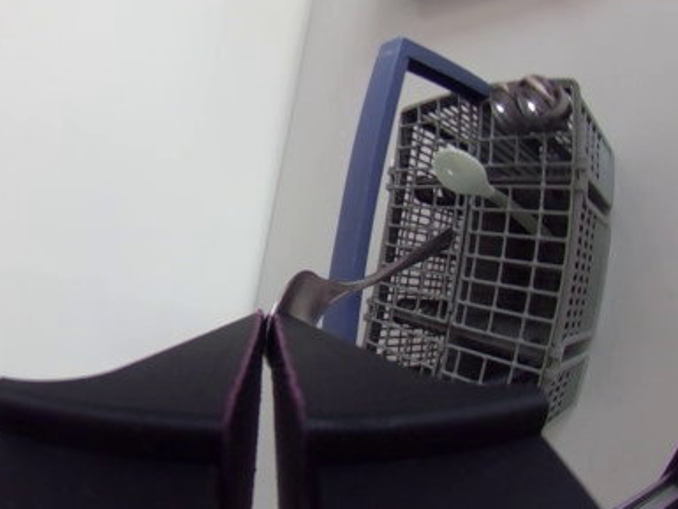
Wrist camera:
The actual distance between the spot at pixel (351,310) and the basket at (515,293) is close to 102 millimetres.
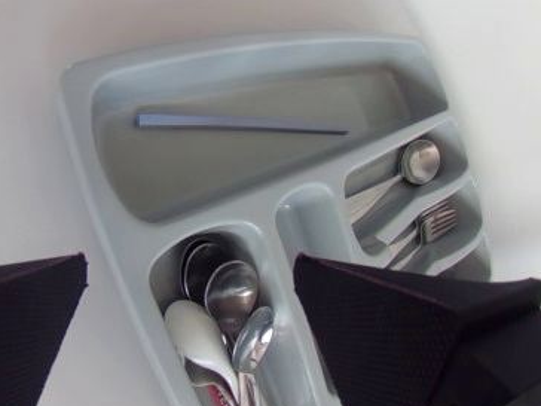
The actual distance between the grey plastic drawer tray at (78,134) and the spot at pixel (479,261) is close to 401 millimetres.
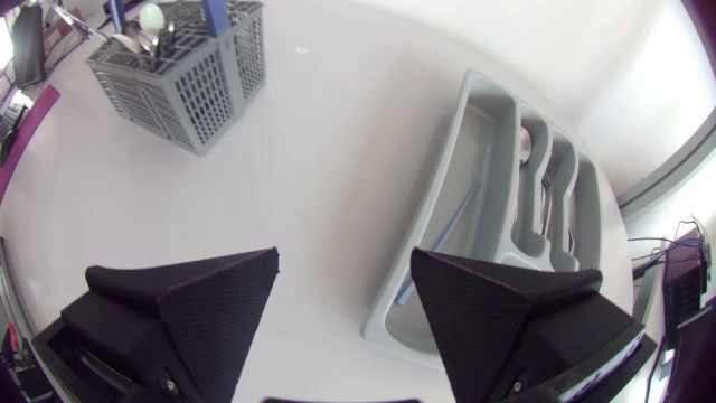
The actual distance between the spot at pixel (176,67) and the spoon at (526,140) is close to 424 millimetres.
